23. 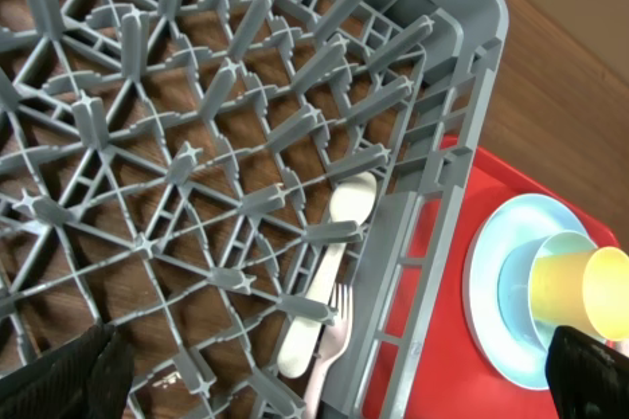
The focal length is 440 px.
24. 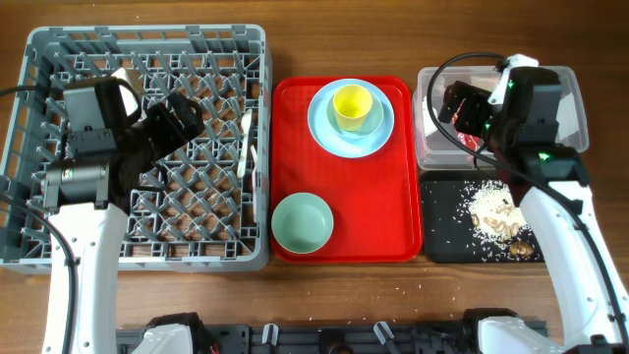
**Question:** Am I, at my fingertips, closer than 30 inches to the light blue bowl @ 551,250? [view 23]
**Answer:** yes

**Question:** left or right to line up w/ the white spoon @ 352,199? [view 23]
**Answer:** right

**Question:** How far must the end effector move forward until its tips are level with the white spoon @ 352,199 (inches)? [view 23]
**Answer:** 9.0 inches

